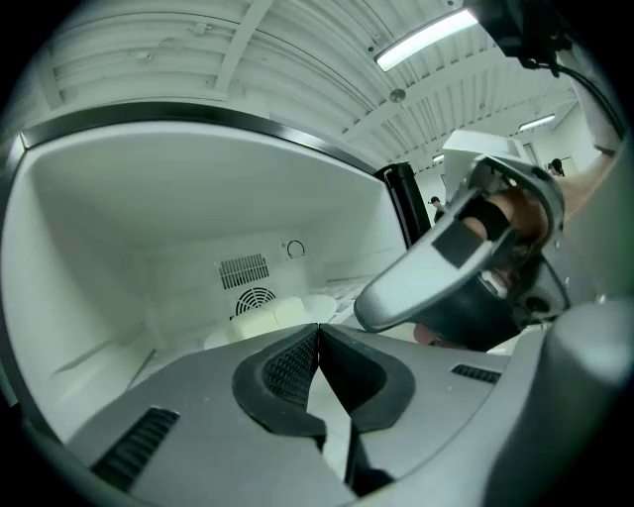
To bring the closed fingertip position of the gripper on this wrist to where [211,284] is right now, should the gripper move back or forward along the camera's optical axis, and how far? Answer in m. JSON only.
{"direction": "forward", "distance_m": 0.109}

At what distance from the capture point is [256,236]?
28.7cm

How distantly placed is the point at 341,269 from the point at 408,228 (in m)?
0.177

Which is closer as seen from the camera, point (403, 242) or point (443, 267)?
point (443, 267)

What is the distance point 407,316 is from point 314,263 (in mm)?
309

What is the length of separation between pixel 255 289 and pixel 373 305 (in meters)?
0.243

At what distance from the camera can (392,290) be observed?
7.7 cm

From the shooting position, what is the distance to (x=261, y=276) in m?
0.281

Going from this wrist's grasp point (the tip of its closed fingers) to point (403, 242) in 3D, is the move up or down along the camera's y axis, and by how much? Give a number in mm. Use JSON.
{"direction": "up", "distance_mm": 74}

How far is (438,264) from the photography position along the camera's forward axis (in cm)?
6.7

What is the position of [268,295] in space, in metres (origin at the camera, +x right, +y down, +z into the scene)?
(-0.096, 0.083, 0.281)

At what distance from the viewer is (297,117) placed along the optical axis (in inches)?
71.55

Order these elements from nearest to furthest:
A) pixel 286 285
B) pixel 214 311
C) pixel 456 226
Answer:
pixel 456 226 < pixel 214 311 < pixel 286 285

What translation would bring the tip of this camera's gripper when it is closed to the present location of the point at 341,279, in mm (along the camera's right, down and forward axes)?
(50, 11, 252)

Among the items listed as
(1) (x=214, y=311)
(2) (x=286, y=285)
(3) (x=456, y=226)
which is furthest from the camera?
(2) (x=286, y=285)

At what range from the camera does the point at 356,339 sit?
79 millimetres

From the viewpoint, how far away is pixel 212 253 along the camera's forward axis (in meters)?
0.229

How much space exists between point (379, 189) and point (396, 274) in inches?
8.84

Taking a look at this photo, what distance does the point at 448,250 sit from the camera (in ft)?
0.213

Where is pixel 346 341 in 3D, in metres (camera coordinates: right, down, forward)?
(0.016, 0.051, 0.078)

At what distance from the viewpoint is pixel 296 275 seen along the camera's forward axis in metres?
0.335

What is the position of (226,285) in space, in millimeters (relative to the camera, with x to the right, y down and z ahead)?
(-160, 56, 235)

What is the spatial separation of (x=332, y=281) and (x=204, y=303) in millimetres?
284

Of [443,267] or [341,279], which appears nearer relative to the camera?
[443,267]

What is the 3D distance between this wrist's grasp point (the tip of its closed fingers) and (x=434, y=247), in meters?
0.089

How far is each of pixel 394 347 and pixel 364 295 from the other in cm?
3.4
